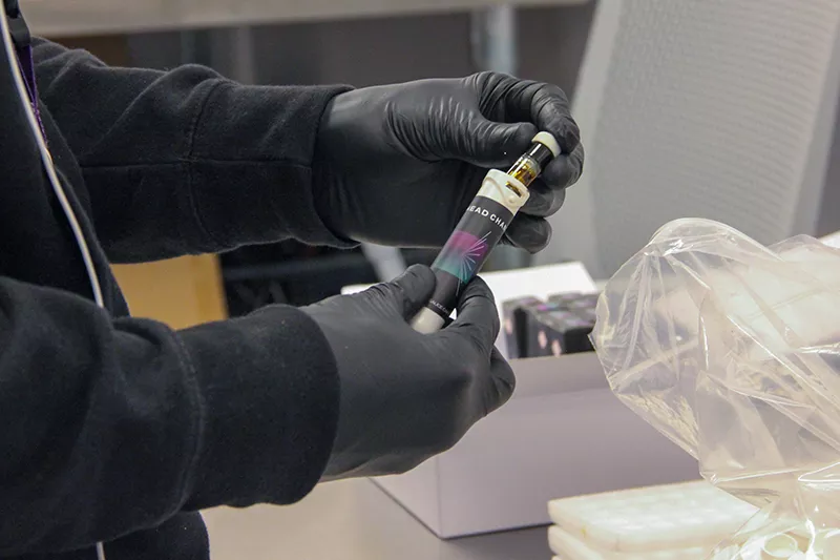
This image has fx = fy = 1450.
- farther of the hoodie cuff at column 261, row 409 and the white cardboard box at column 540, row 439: the white cardboard box
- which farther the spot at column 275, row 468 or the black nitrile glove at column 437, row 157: the black nitrile glove at column 437, row 157
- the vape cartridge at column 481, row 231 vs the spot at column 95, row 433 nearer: the spot at column 95, row 433
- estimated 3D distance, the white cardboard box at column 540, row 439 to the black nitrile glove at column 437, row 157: 18 centimetres
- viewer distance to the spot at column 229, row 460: 65 centimetres
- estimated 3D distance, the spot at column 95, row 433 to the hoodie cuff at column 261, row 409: 7 centimetres
